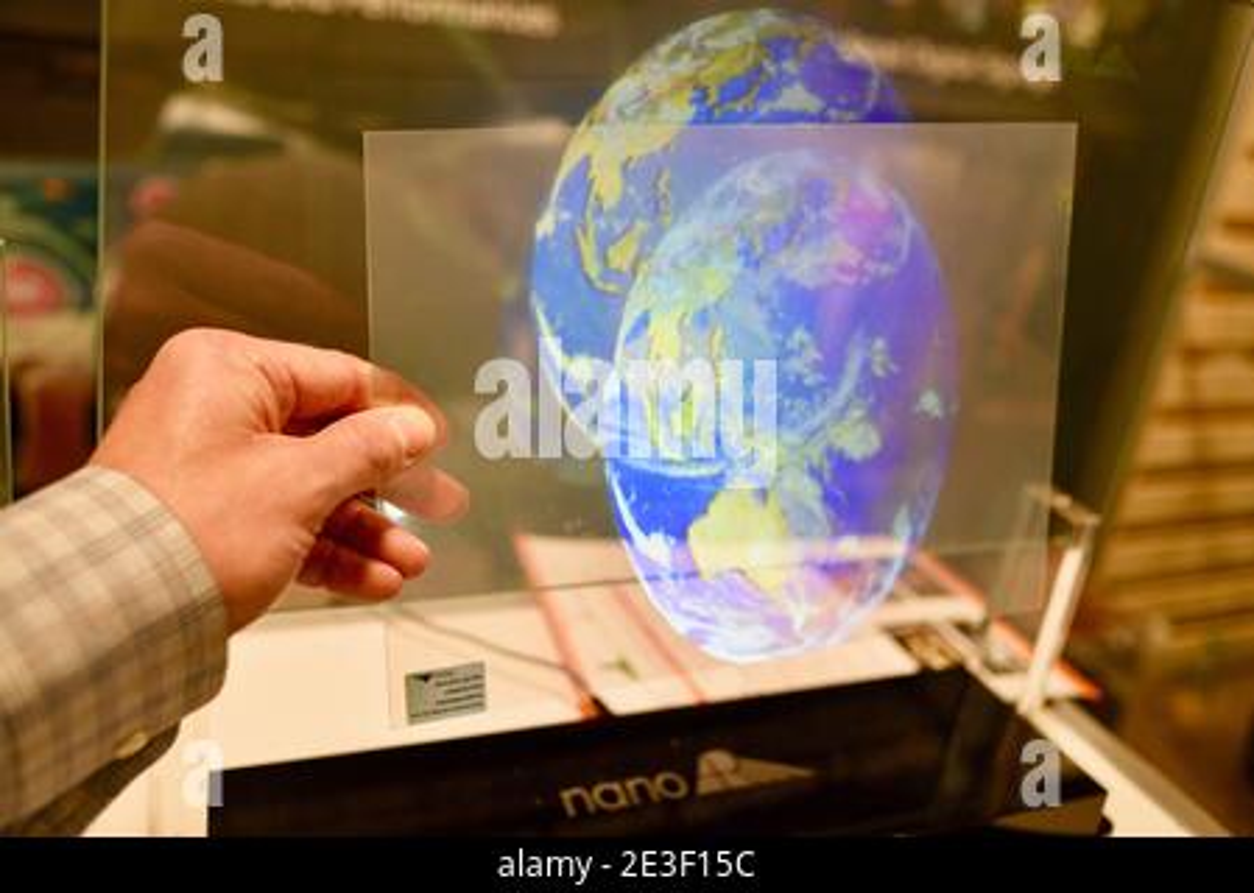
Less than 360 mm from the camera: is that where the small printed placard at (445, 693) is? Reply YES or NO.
NO
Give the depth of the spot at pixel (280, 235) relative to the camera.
30 in
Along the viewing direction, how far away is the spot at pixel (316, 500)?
28 in
